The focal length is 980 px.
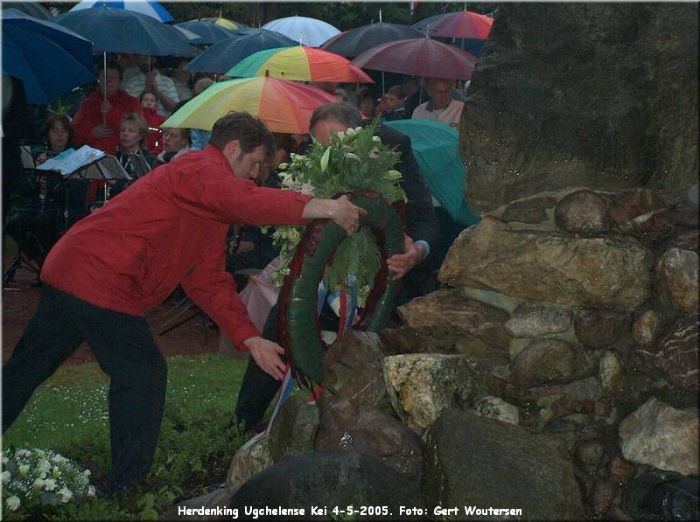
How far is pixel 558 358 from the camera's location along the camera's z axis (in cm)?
443

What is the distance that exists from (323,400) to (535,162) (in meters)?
1.58

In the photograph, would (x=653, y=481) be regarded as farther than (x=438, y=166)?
No

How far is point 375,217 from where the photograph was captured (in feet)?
15.8

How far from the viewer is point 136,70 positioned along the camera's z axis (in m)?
13.5

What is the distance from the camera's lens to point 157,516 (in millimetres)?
4730

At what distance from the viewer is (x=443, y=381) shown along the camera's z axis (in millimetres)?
4566

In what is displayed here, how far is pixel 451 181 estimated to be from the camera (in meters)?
7.93

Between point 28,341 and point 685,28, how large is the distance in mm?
3472

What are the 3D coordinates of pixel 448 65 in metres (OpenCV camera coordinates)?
(1.13, -2.24, 11.15)

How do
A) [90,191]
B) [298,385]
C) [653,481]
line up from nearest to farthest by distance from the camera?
1. [653,481]
2. [298,385]
3. [90,191]

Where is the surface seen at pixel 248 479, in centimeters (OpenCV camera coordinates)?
(-50, 107, 476)

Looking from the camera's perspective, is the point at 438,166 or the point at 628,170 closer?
the point at 628,170

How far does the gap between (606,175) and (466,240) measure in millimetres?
738

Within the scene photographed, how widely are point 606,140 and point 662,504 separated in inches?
64.8

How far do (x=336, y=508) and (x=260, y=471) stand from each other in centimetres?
74

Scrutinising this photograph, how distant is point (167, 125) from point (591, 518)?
568 centimetres

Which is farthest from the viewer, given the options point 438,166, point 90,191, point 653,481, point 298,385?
point 90,191

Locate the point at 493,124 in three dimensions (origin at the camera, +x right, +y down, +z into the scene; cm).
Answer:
(68, -65, 467)

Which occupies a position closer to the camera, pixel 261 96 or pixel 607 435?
pixel 607 435

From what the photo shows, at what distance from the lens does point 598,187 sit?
4.61m

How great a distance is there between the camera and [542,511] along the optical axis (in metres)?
4.07

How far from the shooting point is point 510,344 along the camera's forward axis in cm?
466
